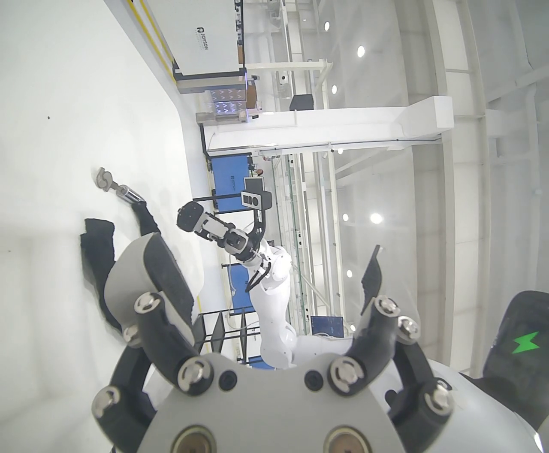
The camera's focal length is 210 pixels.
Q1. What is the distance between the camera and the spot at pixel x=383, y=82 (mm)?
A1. 3727

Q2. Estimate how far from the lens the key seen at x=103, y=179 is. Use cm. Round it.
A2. 26

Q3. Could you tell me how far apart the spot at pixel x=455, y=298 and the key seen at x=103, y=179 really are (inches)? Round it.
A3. 192

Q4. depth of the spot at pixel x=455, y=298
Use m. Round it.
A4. 3.41

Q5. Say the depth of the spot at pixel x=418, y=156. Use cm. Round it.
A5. 376

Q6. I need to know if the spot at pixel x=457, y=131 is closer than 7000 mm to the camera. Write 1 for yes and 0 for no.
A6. 1

